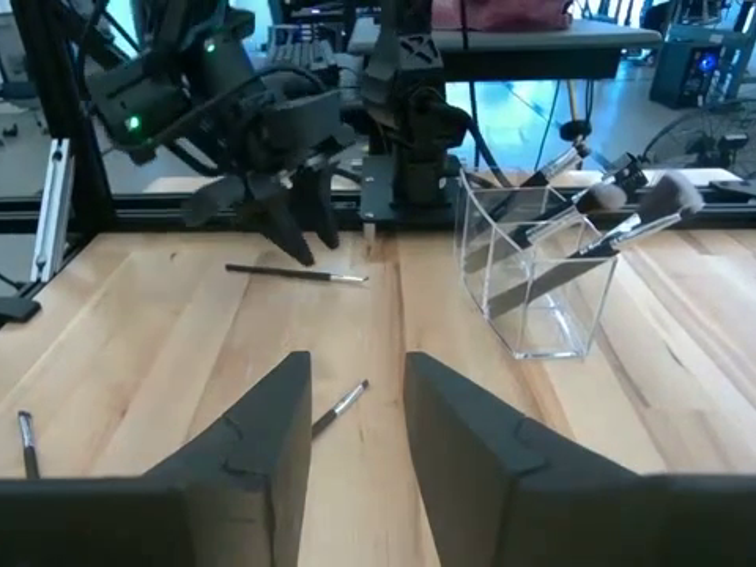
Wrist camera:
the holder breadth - 12.6 cm
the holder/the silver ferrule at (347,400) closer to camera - The silver ferrule
